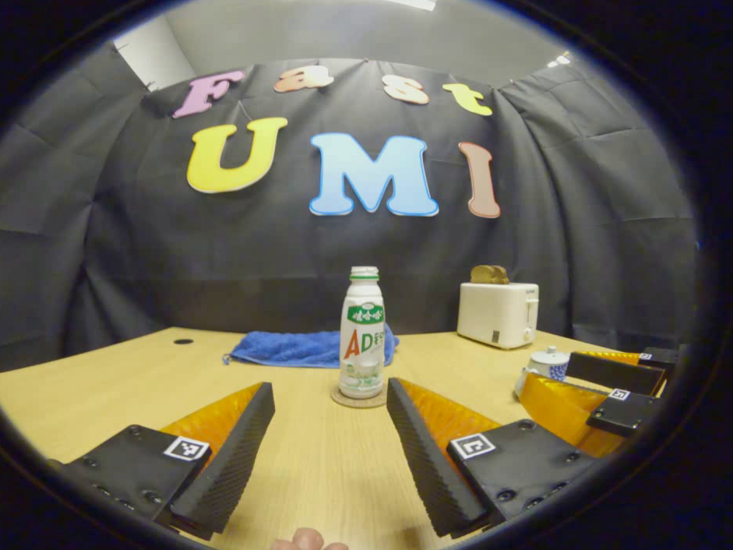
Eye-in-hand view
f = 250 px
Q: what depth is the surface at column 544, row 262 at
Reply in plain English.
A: Close to 78.2 centimeters.
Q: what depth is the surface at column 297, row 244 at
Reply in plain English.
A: Close to 67.6 centimeters.
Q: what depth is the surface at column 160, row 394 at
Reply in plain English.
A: Close to 23.5 centimeters.
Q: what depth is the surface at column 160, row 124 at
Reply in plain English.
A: Close to 55.4 centimeters.
